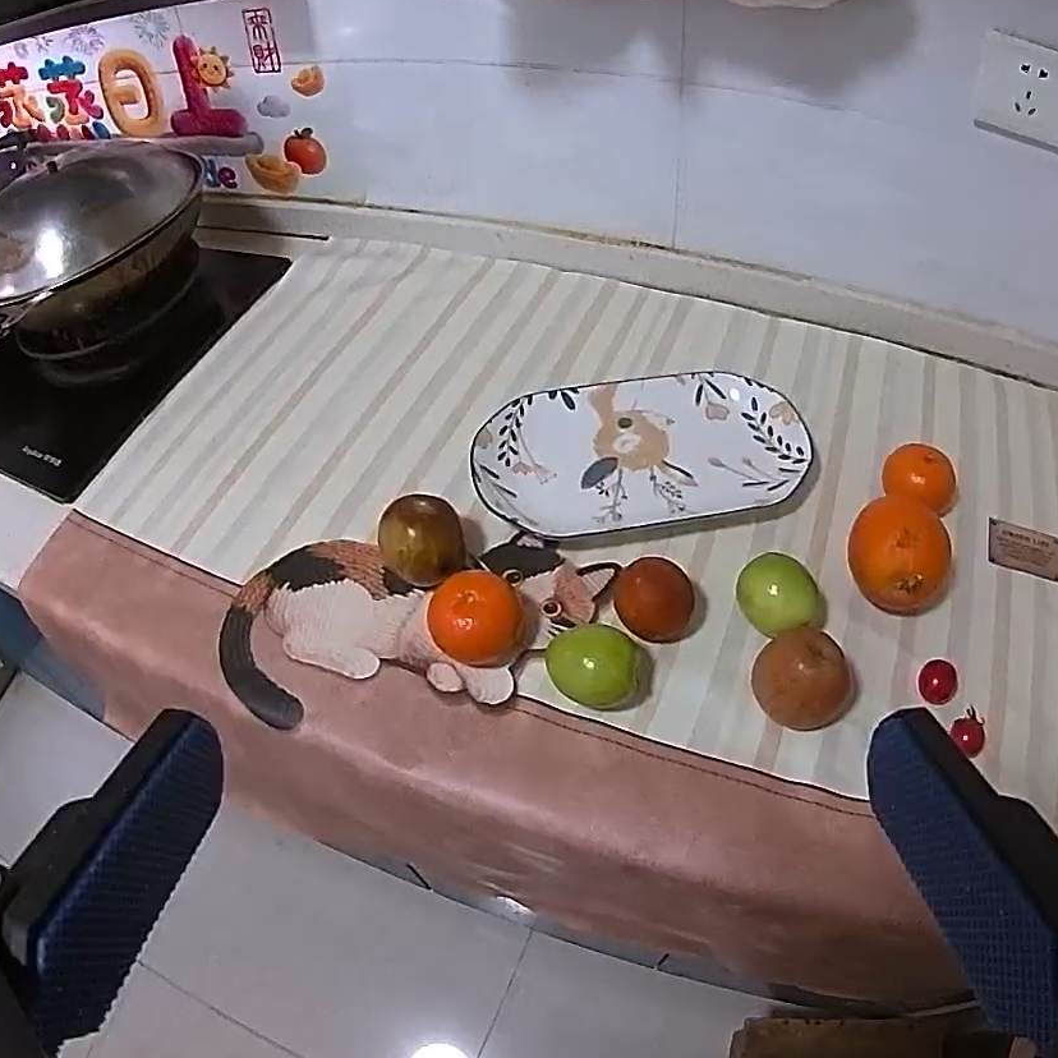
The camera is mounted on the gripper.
If the wrist rolled 180 degrees so the camera is upside down, would the green fruit at pixel (590, 663) show up to the left or right of the big orange at pixel (896, 536)? -> Right
Where would you grab the big orange at pixel (896, 536), its left or right side, to pull it out toward the nearest side edge of the image? -> Right
